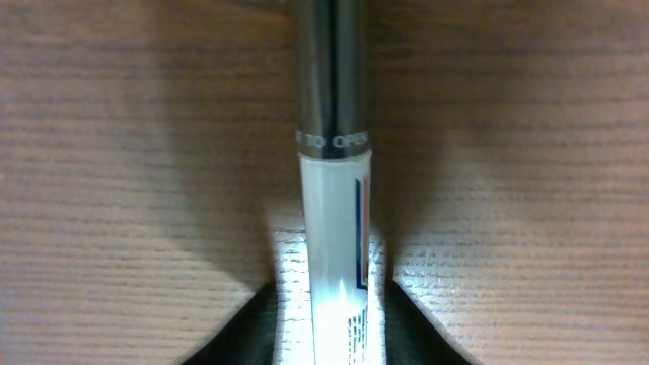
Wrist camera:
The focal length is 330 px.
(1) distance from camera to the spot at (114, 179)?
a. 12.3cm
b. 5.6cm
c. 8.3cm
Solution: c
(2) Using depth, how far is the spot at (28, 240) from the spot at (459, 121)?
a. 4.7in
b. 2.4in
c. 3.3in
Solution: a
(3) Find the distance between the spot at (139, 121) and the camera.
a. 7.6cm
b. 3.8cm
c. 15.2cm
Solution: a
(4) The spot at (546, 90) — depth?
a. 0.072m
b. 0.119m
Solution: a
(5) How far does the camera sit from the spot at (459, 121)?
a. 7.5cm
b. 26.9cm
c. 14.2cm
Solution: a
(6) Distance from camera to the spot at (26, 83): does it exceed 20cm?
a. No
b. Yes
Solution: a
